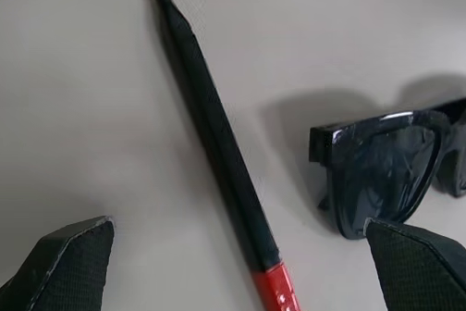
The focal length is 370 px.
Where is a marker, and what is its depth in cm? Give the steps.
Location: (219, 158)
Opposite edges: (210, 165), (241, 152)
Size in pixels = √((241 - 210)² + (165 - 152)²) = 34 px
Physical size ≈ 1.2 cm
Distance = focal length × physical size / size in pixels = 370 × 1.2 / 34 = 13.1 cm
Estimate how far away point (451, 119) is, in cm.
17.4
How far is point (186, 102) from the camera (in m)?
0.125
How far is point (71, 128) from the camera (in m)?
0.108
